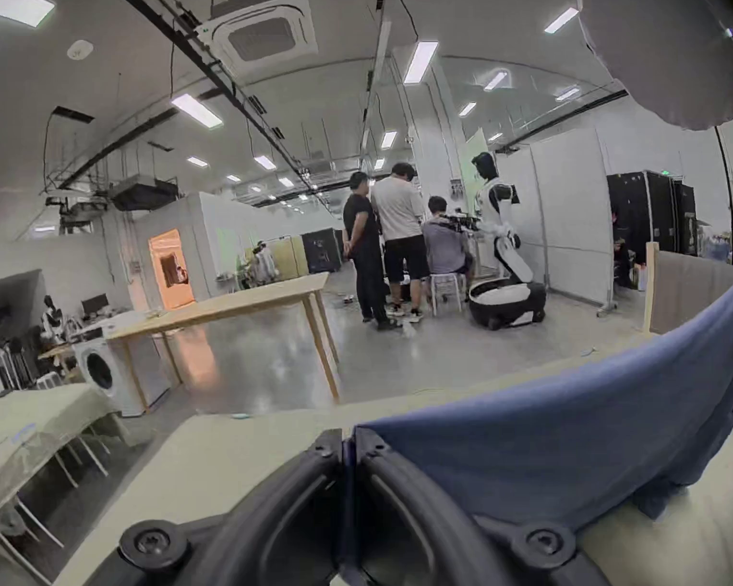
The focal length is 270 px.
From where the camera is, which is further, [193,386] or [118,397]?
[193,386]

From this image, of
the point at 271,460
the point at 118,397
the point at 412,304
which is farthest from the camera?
the point at 412,304

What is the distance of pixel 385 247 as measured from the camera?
2.771m

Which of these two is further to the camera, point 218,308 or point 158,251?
point 158,251

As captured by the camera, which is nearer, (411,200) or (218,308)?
(218,308)

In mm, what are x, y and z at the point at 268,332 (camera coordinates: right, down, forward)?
(-1417, 556, 3734)

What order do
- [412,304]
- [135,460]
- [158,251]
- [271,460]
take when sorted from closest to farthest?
[271,460], [135,460], [412,304], [158,251]

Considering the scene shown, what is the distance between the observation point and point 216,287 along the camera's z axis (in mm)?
6099

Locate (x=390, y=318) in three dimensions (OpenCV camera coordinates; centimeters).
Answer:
(26.7, 27.2, 295.0)

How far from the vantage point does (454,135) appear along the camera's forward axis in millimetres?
5061

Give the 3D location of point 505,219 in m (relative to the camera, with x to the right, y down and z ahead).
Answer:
(1.163, -0.621, 2.061)

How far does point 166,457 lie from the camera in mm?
605

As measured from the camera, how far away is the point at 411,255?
2731 mm

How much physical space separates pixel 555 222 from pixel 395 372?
8.105 feet

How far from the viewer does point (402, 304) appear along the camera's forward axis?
305.9 cm

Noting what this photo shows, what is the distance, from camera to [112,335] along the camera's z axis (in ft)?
4.684

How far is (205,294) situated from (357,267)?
5.162m

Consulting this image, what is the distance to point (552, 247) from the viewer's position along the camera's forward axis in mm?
2734

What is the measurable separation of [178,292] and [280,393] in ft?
20.502

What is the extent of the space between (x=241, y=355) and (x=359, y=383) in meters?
1.768

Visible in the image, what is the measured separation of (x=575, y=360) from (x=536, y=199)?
2767 millimetres

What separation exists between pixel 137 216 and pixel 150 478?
8.044 m

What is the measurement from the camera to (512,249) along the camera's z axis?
223.1 cm
